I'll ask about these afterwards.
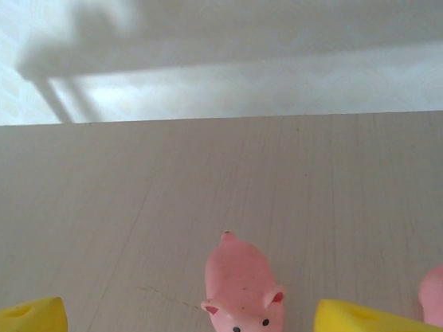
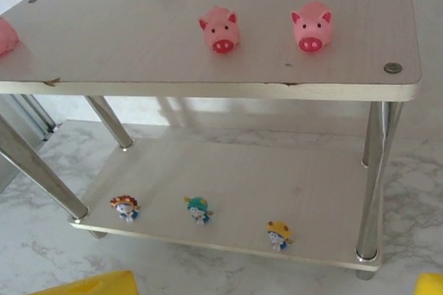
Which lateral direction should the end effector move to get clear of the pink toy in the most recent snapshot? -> left
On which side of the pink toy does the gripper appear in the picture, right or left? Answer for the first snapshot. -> left
